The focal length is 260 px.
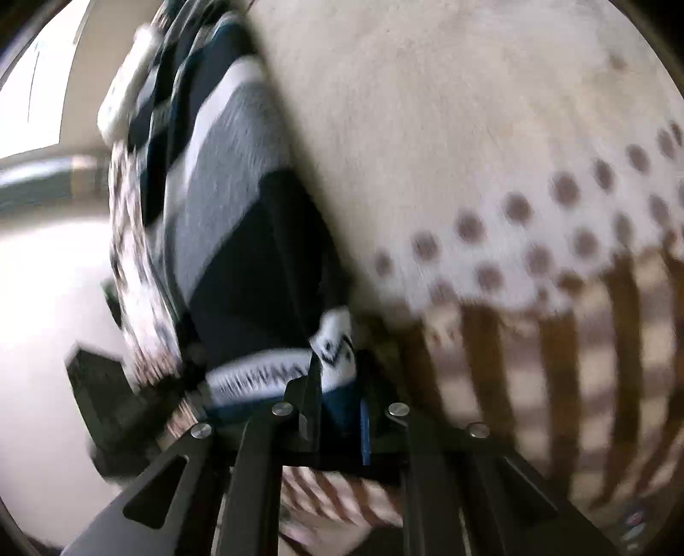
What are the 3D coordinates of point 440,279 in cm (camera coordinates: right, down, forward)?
(3.9, -0.4, 9.9)

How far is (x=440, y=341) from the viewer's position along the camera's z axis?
10.3cm

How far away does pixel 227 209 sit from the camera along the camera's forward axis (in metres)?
0.144

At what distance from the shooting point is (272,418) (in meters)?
0.071

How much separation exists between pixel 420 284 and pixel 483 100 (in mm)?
81

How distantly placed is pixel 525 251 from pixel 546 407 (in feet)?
0.216

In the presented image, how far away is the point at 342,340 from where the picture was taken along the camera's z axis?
0.099 metres

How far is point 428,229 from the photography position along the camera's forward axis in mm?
97

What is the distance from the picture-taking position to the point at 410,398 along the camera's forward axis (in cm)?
11.6

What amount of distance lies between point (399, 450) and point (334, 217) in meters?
0.100

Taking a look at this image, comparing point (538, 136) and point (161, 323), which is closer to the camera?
point (538, 136)

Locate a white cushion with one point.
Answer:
[124, 94]

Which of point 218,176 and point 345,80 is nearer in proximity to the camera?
point 345,80

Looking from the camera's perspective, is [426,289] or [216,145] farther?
[216,145]

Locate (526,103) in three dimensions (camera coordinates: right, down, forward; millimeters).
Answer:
(69, -69, 60)

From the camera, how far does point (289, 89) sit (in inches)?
4.81

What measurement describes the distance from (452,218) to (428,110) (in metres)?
0.046

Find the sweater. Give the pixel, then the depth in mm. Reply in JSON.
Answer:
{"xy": [222, 180], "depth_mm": 144}

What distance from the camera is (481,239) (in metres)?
0.086
